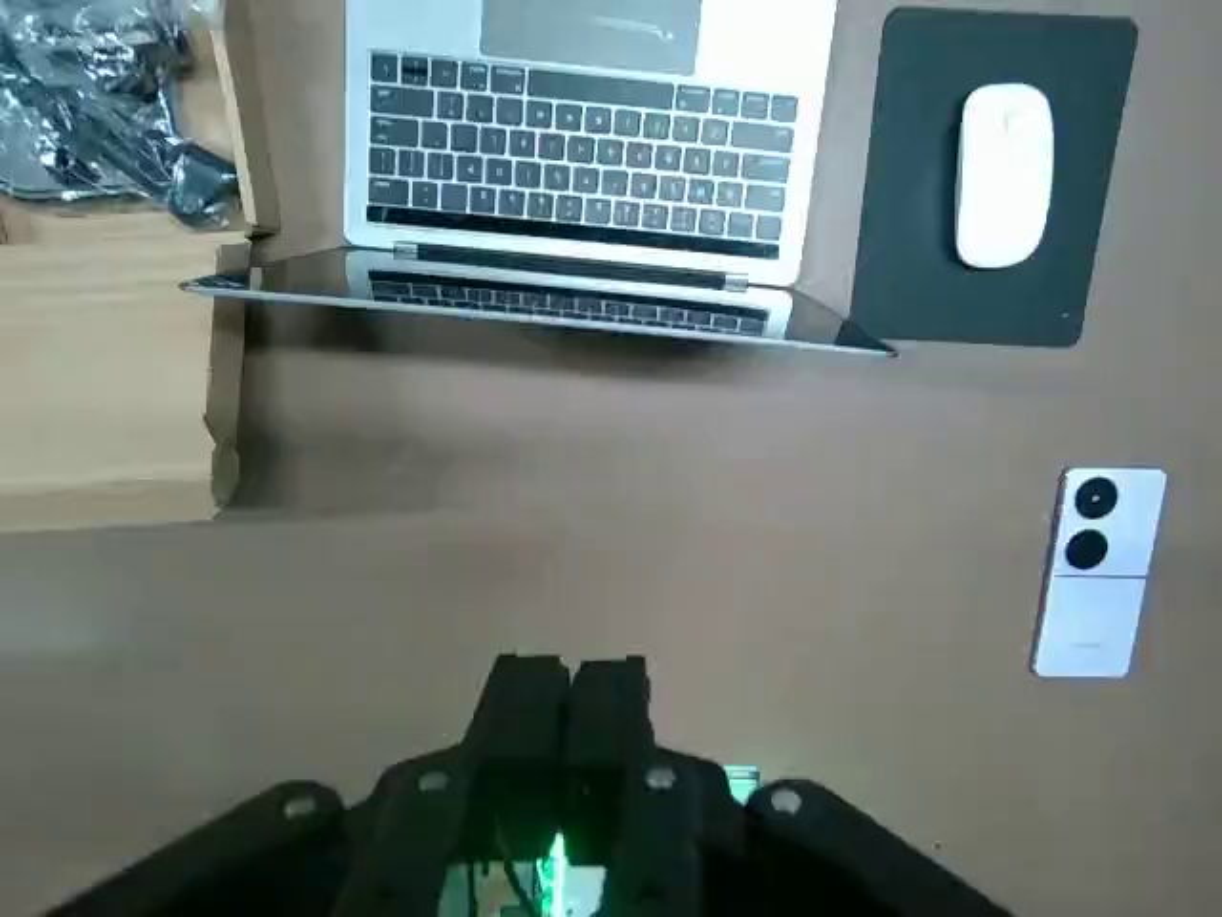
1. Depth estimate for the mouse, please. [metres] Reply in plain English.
About 0.470 metres.
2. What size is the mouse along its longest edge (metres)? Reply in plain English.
Around 0.114 metres, longest side.
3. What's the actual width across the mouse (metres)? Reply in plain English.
Maybe 0.059 metres.
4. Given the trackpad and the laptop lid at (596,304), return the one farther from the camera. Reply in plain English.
The trackpad is further away.
